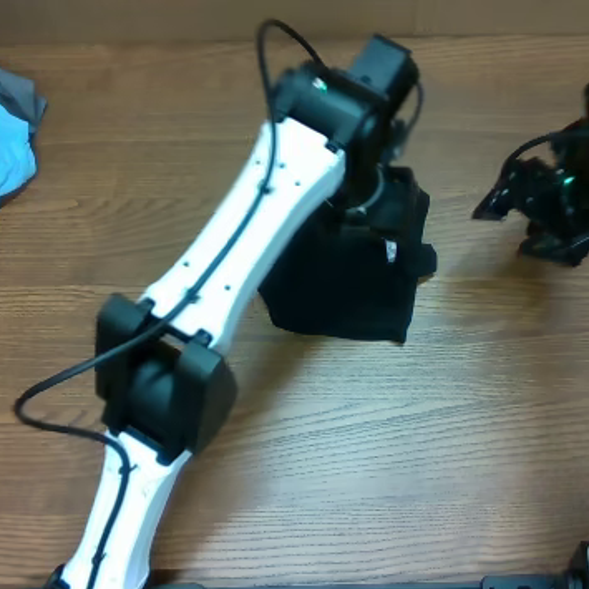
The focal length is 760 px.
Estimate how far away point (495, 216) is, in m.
0.776
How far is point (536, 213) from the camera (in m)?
0.762
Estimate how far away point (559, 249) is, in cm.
78.6
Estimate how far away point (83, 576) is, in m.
0.654
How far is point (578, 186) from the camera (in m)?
0.730
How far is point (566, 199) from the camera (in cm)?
73.3
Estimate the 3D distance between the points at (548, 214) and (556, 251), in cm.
5.2
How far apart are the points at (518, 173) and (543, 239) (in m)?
0.074
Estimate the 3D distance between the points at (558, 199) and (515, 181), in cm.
5.7
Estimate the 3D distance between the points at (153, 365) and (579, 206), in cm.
43.1
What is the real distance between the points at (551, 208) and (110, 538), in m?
0.512
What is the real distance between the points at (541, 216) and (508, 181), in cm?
5.0
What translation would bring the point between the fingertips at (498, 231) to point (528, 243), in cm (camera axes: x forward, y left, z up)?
0.2, -3.5, -1.3
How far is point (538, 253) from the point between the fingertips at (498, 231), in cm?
5.2
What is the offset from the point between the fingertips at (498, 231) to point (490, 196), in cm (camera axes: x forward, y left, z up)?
-3.9, 1.9, 3.5
